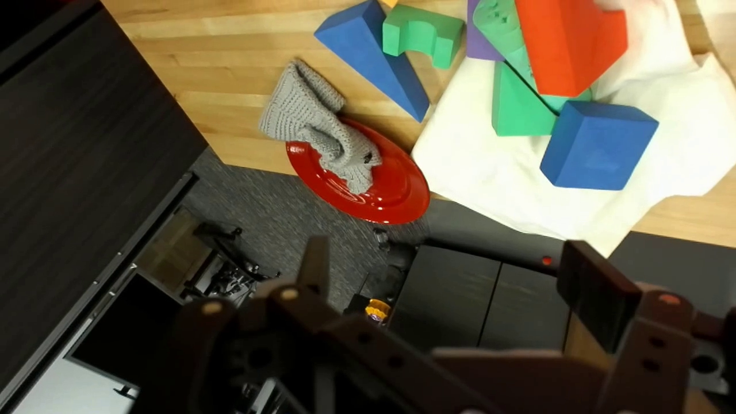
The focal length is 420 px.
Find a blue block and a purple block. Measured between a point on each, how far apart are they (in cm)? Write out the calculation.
Blue block: at (601, 133), depth ≈ 37.9 cm
Purple block: at (481, 50), depth ≈ 40.0 cm
Difference across the image ≈ 13.1 cm
Depth difference = 40.0 - 37.9 = 2.1 cm
Straight-line distance = √(difference across the image² + depth difference²) = √(13.1² + 2.1²) = 13.3 cm
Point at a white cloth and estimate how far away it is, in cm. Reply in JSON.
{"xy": [479, 165], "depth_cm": 53.9}
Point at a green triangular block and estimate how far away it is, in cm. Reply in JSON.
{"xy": [522, 117], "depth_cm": 42.6}
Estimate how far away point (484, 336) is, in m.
2.595
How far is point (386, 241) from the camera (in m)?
3.322
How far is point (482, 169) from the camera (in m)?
0.538
